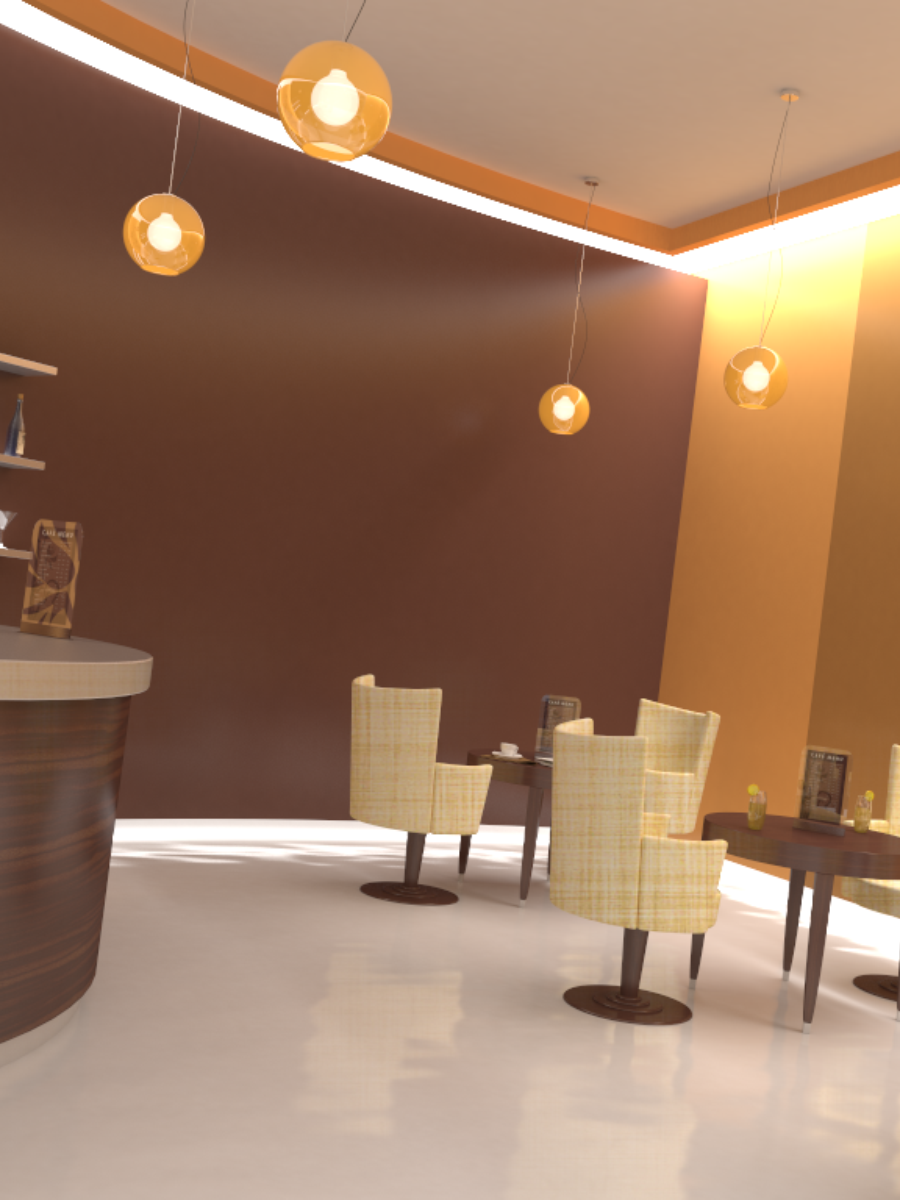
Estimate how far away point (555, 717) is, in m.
7.12
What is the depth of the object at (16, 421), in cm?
646.5
